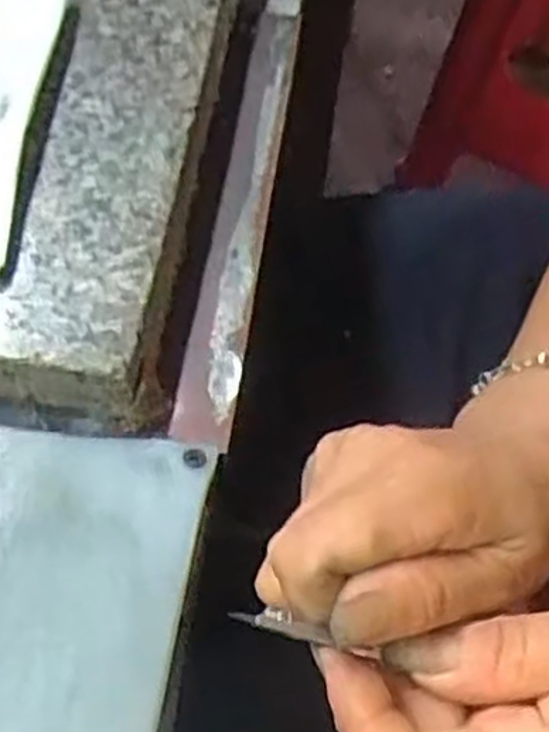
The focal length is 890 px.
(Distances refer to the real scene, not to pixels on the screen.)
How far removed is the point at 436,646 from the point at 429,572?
0.021m

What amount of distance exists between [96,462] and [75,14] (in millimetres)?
178

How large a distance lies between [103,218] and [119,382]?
2.42 inches

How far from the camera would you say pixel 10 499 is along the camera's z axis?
265 mm

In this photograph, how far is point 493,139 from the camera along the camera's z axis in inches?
49.09

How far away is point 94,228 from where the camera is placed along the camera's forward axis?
305 mm

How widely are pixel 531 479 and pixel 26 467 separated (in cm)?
15.0

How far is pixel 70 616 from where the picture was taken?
24.3cm

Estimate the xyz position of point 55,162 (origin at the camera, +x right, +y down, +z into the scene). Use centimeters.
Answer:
(-7.4, -6.4, 32.1)

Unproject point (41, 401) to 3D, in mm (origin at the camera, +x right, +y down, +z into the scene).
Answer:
(-75, 13, 288)

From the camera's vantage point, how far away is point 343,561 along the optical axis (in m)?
0.222

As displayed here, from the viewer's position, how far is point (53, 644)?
0.238 m

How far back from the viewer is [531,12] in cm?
110.1

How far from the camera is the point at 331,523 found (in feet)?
0.739

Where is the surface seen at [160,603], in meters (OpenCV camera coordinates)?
(-0.033, 0.069, 0.247)

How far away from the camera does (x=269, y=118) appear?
36.9 centimetres

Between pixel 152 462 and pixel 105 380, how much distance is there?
1.11 inches
